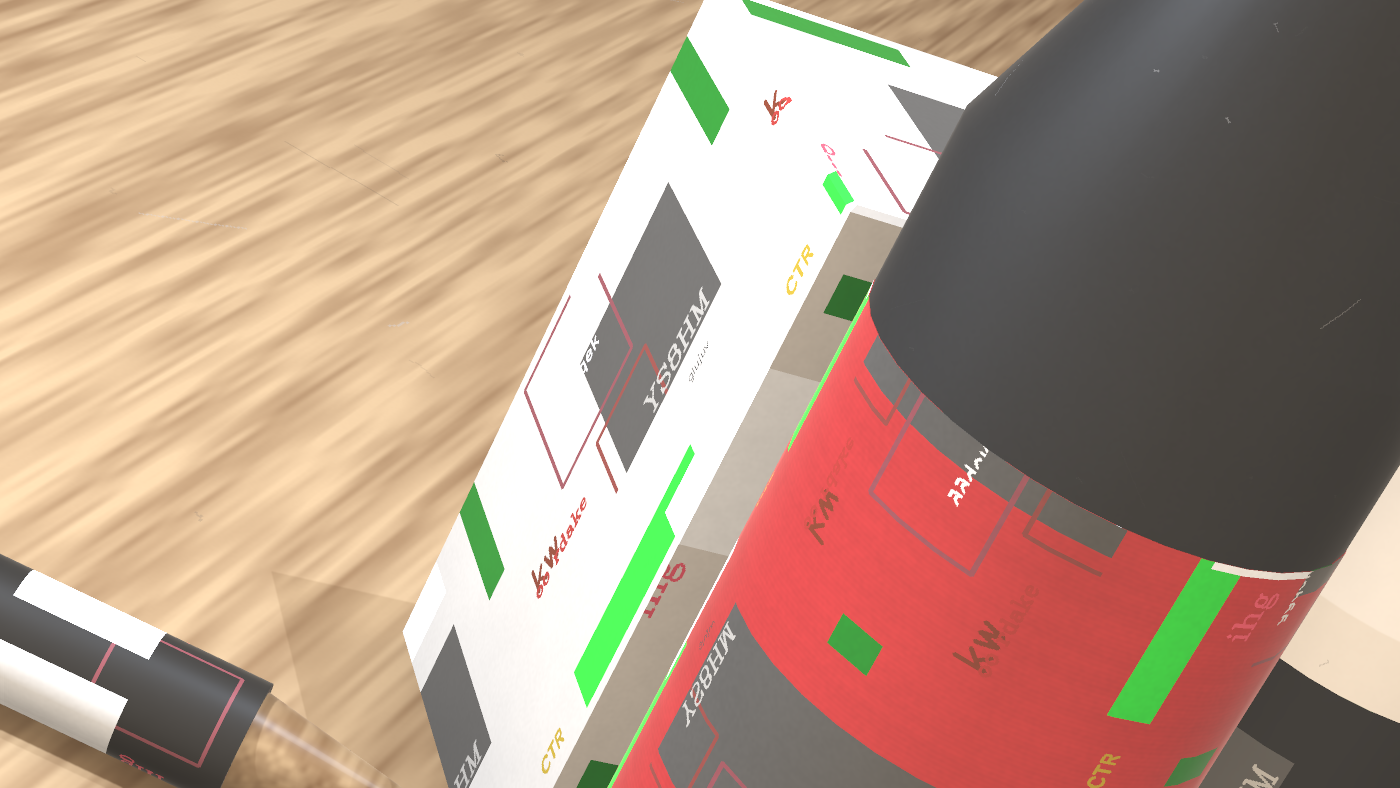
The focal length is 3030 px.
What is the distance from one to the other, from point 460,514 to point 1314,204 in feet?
0.593

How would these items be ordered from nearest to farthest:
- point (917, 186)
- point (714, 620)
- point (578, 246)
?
point (714, 620) < point (917, 186) < point (578, 246)

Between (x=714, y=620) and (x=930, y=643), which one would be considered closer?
(x=930, y=643)

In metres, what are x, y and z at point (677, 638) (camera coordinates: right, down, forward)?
(-0.003, 0.031, 0.389)

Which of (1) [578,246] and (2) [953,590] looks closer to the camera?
(2) [953,590]

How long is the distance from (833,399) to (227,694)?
106 mm

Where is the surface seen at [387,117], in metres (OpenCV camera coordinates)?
(-0.065, -0.058, 0.630)

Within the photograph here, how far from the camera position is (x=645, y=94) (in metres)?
0.710

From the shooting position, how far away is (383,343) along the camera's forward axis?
540mm

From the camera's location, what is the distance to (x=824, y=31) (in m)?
0.415

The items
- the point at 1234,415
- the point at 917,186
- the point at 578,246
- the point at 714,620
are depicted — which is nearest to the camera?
the point at 1234,415

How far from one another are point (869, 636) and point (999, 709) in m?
0.016

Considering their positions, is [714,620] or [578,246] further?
[578,246]

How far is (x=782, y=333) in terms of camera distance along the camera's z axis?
0.369m

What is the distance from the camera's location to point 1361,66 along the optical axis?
0.981 ft

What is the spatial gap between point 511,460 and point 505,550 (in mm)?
14

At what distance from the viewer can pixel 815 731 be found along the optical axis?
1.080 feet

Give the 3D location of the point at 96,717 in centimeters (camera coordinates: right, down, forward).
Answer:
(-7.8, 4.2, 39.3)

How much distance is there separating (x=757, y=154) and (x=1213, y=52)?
3.77 inches

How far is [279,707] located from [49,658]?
0.100 ft

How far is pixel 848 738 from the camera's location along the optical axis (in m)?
0.327

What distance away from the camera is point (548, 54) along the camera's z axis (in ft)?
2.312

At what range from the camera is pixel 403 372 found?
53.4 cm
